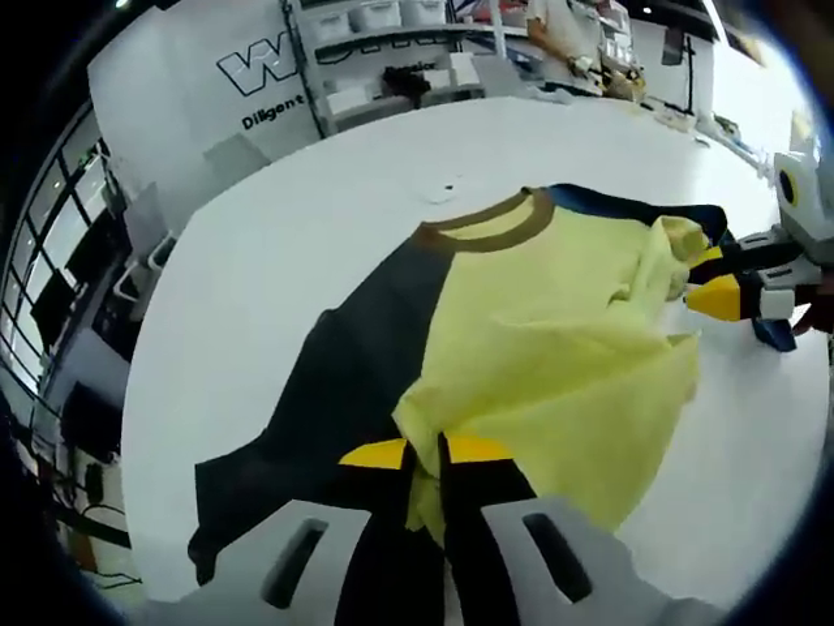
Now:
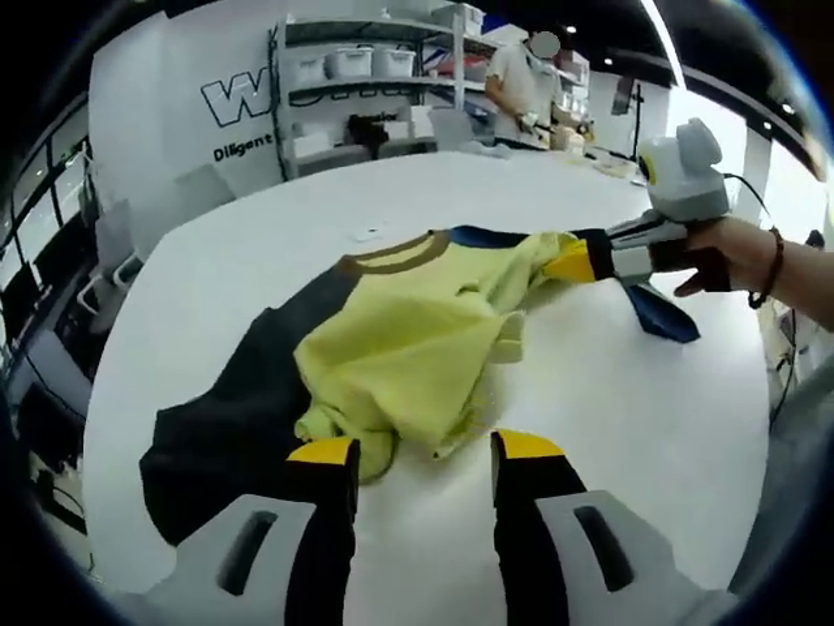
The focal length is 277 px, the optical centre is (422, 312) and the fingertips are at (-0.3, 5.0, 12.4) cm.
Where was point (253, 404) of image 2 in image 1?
[326, 469]
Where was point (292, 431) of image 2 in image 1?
[403, 522]
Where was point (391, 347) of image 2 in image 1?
[530, 397]
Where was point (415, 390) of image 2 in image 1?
[579, 467]
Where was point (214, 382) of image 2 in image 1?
[266, 426]
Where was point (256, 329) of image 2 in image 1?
[315, 344]
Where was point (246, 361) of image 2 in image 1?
[309, 398]
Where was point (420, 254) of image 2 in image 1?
[522, 224]
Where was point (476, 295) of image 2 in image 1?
[630, 307]
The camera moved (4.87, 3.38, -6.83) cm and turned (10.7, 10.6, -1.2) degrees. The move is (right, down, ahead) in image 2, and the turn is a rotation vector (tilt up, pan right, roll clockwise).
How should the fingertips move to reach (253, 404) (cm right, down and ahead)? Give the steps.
In image 1: (326, 469)
Lens distortion: large, but it has little effect on this depth
Corrected for the turn = (326, 469) rotated by (-10.7, -10.6, 1.2) degrees = (239, 564)
Parallax in y = 564 - 404 = 160 px
Pixels from centre = 564 - 312 = 252 px
Depth = (focal length * move down - pixels from centre * move ahead) / parallax = (277 * 3.38 - 252 * (-6.83)) / 160 = (936.26 - (-1721.16)) / 160 = 2657.42 / 160 = 16.6 cm
Right of the camera ~ -12.3 cm
Down from the camera ~ 6.7 cm
Offset = (right, down, depth) - fingertips = (-12.3, 6.7, 16.6) - (-0.3, 5.0, 12.4) = (-12.0, 1.7, 4.2) cm
Between the fingers? no
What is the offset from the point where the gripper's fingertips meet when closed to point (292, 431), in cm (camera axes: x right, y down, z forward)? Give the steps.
In image 1: (403, 522)
Lens distortion: too large to triangulate
Estimated depth ~ 15.0 cm
Right of the camera ~ -8.3 cm
Down from the camera ~ 7.5 cm
Offset = (right, down, depth) - fingertips = (-8.3, 7.5, 15.0) - (-0.3, 5.0, 12.4) = (-8.0, 2.5, 2.6) cm
Between the fingers? no
